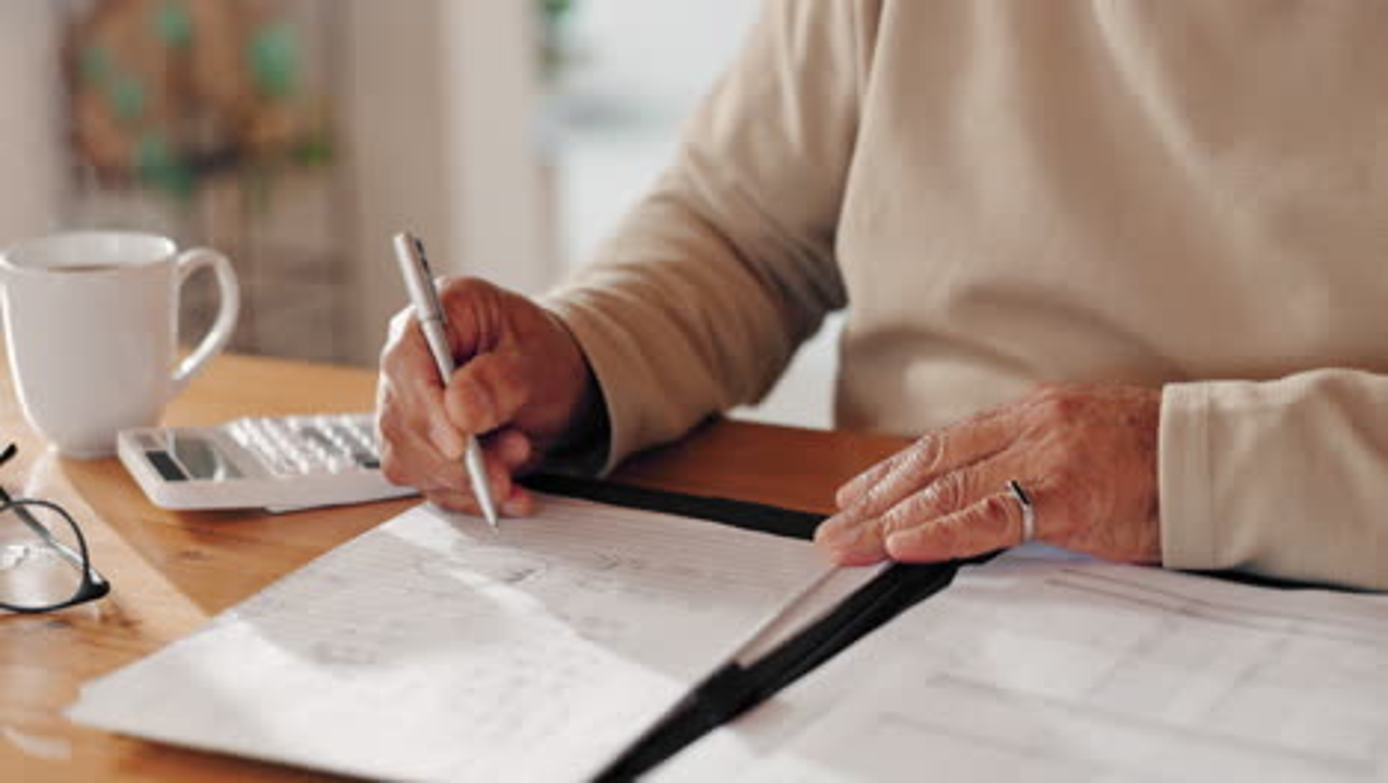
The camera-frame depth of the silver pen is 114.4 centimeters.
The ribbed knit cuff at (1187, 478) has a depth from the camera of 104.2 centimeters.
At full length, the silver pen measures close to 13.6 centimeters.
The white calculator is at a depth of 116.4 centimeters.
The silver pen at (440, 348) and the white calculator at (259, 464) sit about 10.1 centimeters from each other.
